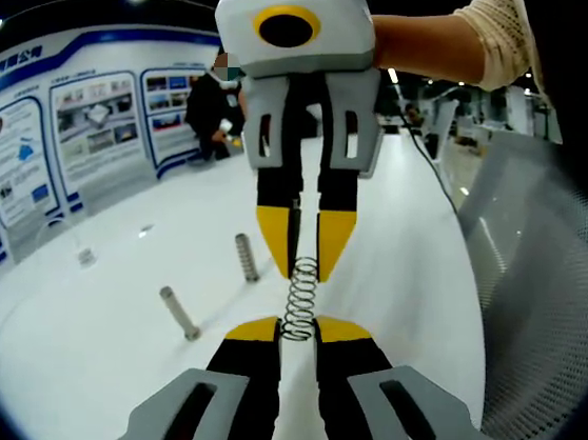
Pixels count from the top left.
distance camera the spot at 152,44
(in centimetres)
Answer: 147.8
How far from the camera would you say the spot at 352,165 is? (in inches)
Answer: 4.4
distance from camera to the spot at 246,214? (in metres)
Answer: 0.429
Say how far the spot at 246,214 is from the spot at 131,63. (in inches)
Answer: 93.7
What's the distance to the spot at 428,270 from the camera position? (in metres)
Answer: 0.212
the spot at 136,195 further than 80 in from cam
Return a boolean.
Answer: false
